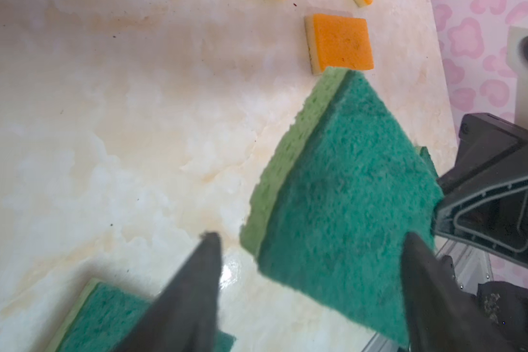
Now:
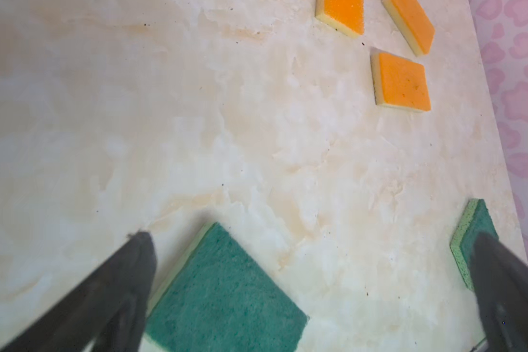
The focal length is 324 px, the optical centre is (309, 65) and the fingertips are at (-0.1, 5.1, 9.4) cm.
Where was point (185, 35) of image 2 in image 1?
[25, 41]
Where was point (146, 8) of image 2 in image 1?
out of view
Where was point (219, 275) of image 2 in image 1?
[110, 342]
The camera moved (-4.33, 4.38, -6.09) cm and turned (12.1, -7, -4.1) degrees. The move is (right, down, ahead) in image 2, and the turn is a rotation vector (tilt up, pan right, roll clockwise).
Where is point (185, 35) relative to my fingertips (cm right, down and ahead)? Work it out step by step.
In image 1: (25, 41)
Lens distortion: small
With the camera's turn undone = (25, 41) rotated by (-12.1, 7, 4.1) degrees = (88, 92)
Parallax in x = 88 - 185 = -97 px
Pixels from centre = 88 - 309 = -221 px
Depth = (focal length * move right - pixels from centre * move ahead) / parallax = (324 * (-4.33) - (-221) * (-6.09)) / (-97) = (-1402.92 - 1345.89) / (-97) = -2748.81 / (-97) = 28.3 cm
Right of the camera = (x - centre x) * depth / focal length = (185 - 309) * 28.3 / 324 = -10.8 cm
Down from the camera = (y - centre y) * depth / focal length = (35 - 65) * 28.3 / 324 = -2.6 cm
From the fingertips = (right, down, depth) - fingertips = (-10.8, -2.6, 28.3) - (-0.1, 5.1, 9.4) = (-10.7, -7.7, 18.9) cm
If I closed now, would that point be between the fingertips? no
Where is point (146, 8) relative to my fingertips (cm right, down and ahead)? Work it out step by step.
In image 1: out of view, so can't triangulate
Depth ~ 26.3 cm
Right of the camera ~ -13.2 cm
Down from the camera ~ -4.3 cm
From the fingertips = (right, down, depth) - fingertips = (-13.2, -4.3, 26.3) - (-0.1, 5.1, 9.4) = (-13.1, -9.4, 16.9) cm
If I closed now, would that point be between the fingertips? no
